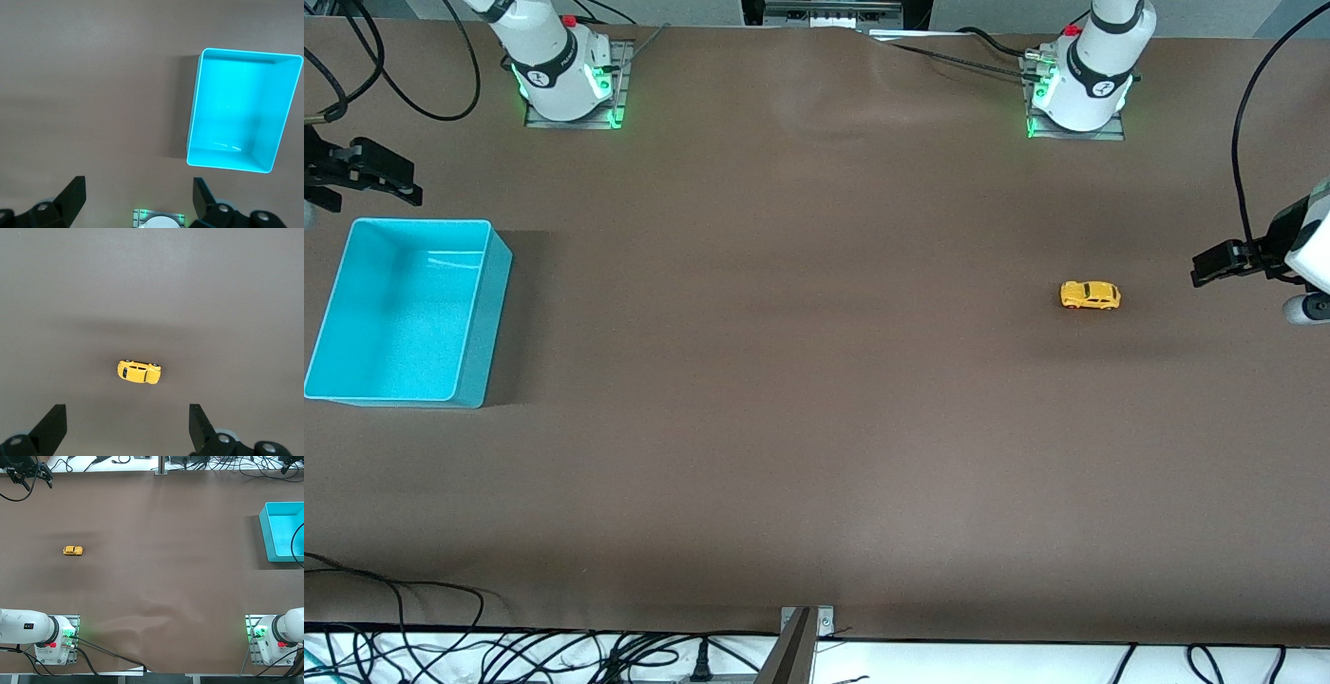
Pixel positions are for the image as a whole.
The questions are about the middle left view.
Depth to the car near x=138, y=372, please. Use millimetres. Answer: The depth is 487 millimetres.
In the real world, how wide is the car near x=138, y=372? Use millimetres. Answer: 49 millimetres or so.
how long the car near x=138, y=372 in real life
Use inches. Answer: Around 4.2 inches, longest side.
